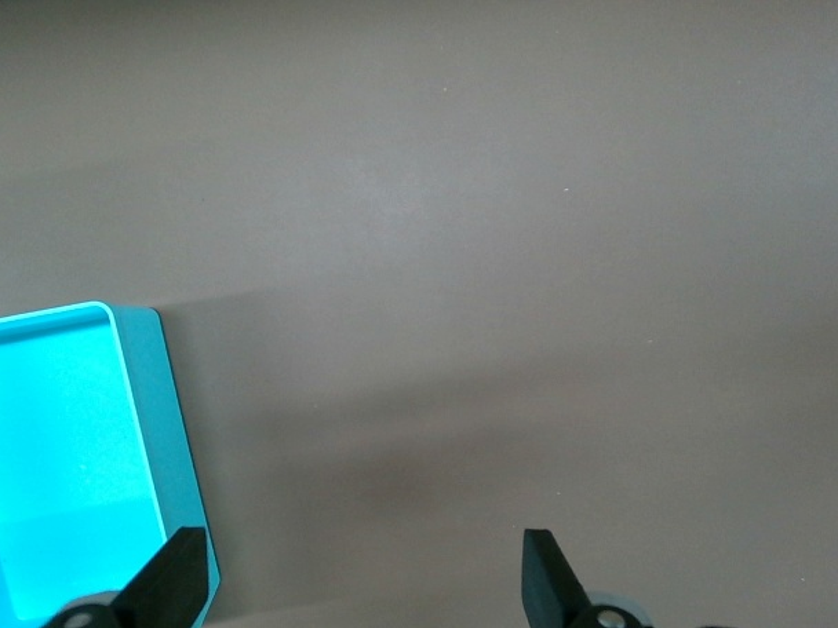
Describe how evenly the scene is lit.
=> The lighting is dim and uneven, with soft shadows across the surface.
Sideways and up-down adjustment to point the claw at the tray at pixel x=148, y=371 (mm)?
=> Left 214 millimeters, up 5 millimeters
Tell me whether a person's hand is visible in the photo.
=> No, no hand is visible.
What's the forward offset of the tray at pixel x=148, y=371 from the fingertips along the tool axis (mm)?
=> 308 millimeters
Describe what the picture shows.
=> A bright blue tray sits at the left on a plain grey-brown surface, with two black gripper fingers poking in at the bottom edge.
